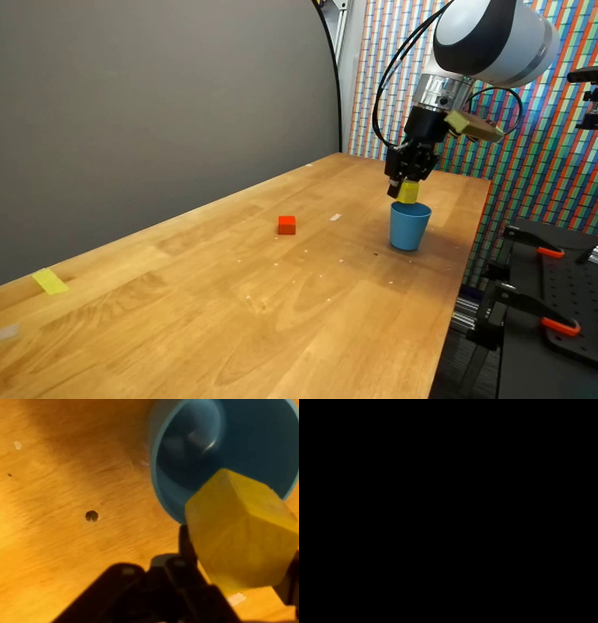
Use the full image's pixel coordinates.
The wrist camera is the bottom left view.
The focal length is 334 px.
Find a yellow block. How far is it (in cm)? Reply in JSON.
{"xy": [244, 533], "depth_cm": 12.2}
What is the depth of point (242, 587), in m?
0.130
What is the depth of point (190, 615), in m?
0.090
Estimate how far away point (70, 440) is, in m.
0.222
